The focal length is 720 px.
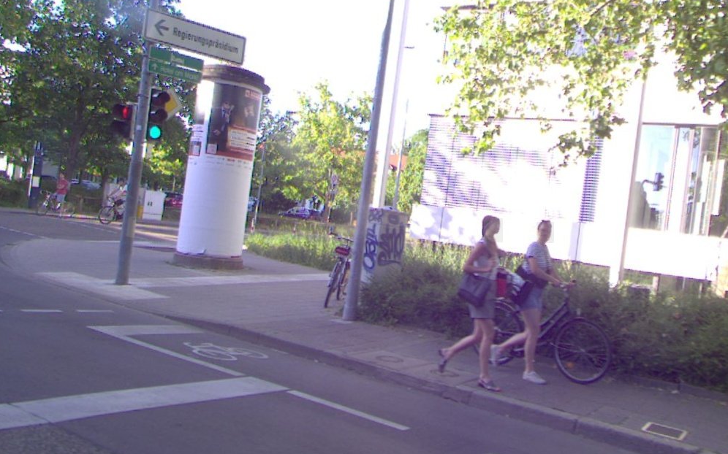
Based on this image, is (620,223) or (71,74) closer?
(620,223)

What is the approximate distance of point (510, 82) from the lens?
463 inches

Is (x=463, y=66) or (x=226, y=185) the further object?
(x=226, y=185)

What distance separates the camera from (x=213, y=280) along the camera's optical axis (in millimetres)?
13861

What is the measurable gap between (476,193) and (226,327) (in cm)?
1610

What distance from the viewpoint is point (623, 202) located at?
17103 mm

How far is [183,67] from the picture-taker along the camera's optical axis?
12542mm

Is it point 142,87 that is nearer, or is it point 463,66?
point 463,66

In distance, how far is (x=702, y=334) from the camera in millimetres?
8021

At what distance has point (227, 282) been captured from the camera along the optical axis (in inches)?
548

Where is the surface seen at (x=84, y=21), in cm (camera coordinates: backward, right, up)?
(-3324, -1214, 869)

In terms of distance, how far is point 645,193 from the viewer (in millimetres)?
22530

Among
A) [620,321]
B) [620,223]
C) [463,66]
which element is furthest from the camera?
[620,223]

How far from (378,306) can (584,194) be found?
1329 cm

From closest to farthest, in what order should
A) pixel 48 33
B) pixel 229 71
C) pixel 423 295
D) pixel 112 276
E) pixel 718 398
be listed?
pixel 718 398
pixel 423 295
pixel 112 276
pixel 229 71
pixel 48 33

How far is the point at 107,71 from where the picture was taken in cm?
4087

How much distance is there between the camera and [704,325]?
860 cm

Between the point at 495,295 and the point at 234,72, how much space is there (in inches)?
383

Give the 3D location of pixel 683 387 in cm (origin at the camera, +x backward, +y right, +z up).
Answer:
(-772, 357, -173)

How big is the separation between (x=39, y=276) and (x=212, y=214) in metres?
3.94

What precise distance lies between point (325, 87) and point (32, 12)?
24304mm

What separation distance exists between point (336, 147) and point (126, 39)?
19.1 m

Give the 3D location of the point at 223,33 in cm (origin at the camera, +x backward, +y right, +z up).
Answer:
(-1289, -240, 324)
